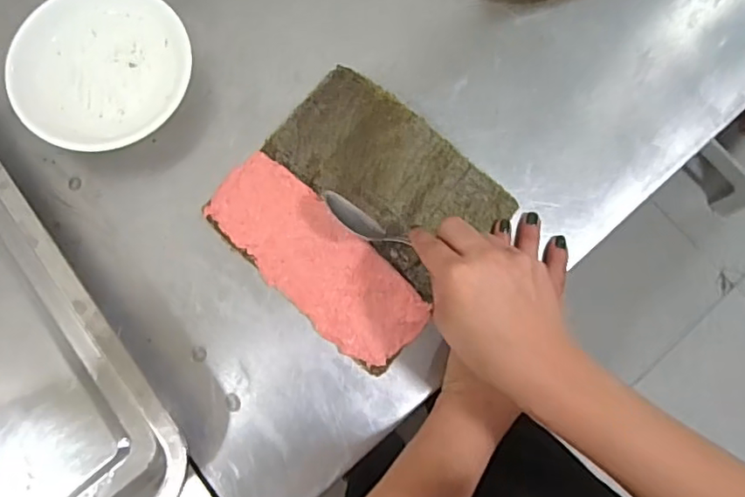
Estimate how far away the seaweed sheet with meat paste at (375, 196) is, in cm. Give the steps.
Edge pixels: (235, 168), (421, 331)
True span ≈ 20.4 cm
Apparent span = √((421 − 235)² + (331 − 168)²) = 247 px
Focal length ≈ 560 px
Depth = focal length × true span ÷ apparent span = 560 × 20.4 ÷ 247 = 46.3 cm
